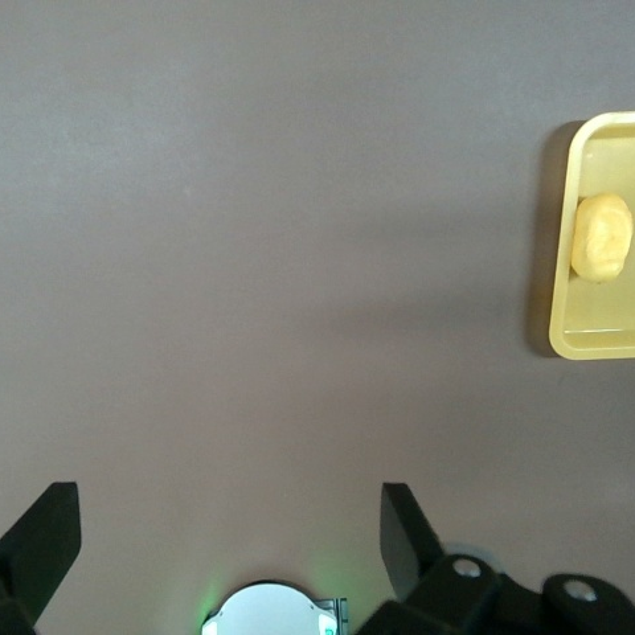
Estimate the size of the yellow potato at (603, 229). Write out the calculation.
Real size ≈ 8.9 cm
Opposite edges: (598, 280), (607, 193)
Size in pixels = √((607 - 598)² + (280 - 193)²) = 87 px
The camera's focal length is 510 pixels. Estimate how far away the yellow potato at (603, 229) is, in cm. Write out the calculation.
Depth = focal length · real size / size in pixels = 510 · 8.9 / 87 = 52.2 cm
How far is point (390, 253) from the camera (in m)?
0.56
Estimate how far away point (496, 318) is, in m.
0.58
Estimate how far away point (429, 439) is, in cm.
62.4
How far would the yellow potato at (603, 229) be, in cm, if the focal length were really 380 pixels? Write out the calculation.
Depth = focal length · real size / size in pixels = 380 · 8.9 / 87 = 38.9 cm
